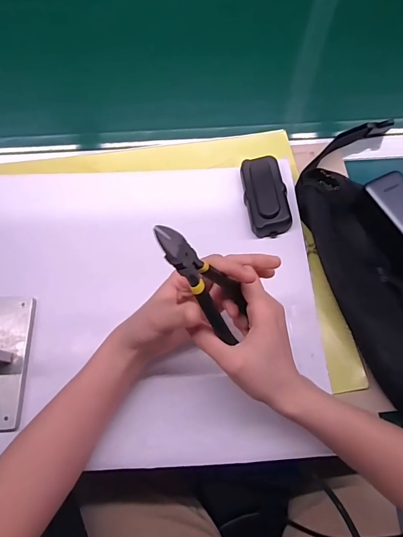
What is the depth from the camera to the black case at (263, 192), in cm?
44.5
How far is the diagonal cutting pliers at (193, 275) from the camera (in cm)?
27.4
